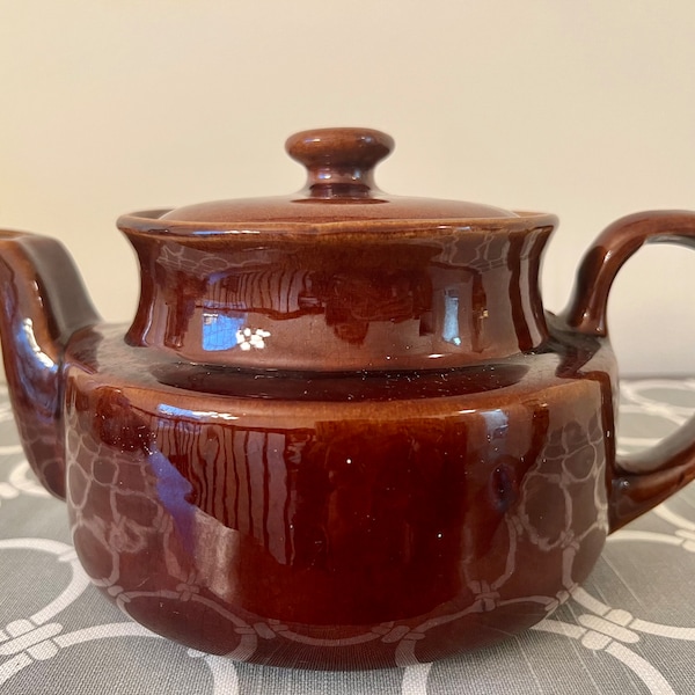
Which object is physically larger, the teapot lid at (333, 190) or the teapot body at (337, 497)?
teapot body
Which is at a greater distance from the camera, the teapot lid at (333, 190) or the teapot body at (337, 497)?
teapot lid
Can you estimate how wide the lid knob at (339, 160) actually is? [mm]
28
